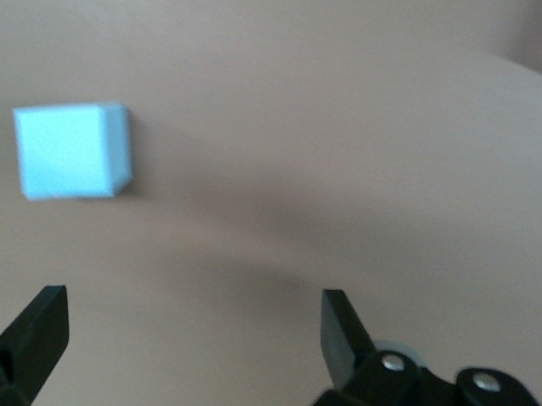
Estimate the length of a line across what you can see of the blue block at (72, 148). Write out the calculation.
Real span ≈ 6.4 cm
Endpoints: (70, 105), (75, 196)
Span in pixels = √((75 − 70)² + (196 − 105)²) = 91 px
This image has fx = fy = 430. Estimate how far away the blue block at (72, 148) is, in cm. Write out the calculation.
Depth = focal length × real span ÷ span in pixels = 430 × 6.4 ÷ 91 = 30.2 cm
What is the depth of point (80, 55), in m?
0.345
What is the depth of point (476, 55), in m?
0.342
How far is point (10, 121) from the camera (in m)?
0.353
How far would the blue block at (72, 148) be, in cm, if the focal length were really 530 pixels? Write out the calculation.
Depth = focal length × real span ÷ span in pixels = 530 × 6.4 ÷ 91 = 37.3 cm
